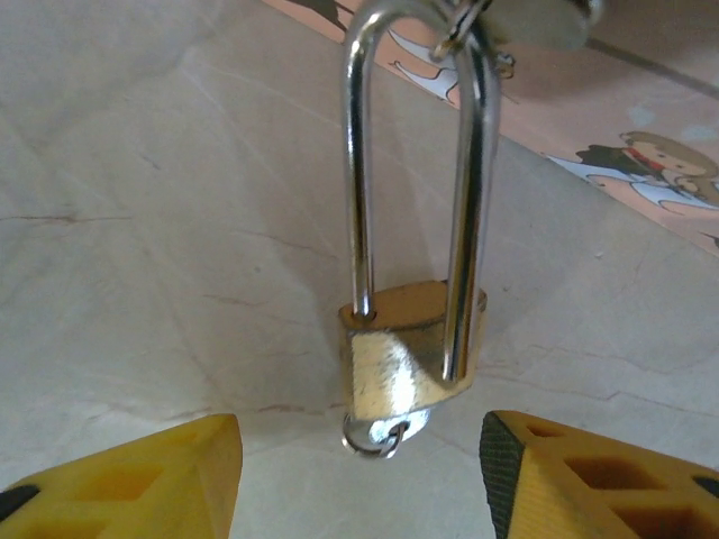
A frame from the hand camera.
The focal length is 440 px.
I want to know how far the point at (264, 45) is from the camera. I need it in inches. About 3.8 inches.
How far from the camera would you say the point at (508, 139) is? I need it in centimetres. About 10.0 centimetres.
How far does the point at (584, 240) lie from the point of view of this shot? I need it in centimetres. About 10.4 centimetres.
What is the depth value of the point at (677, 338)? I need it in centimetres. About 10.8 centimetres.
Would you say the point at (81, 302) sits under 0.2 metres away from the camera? Yep.
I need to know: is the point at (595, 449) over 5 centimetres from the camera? Yep.
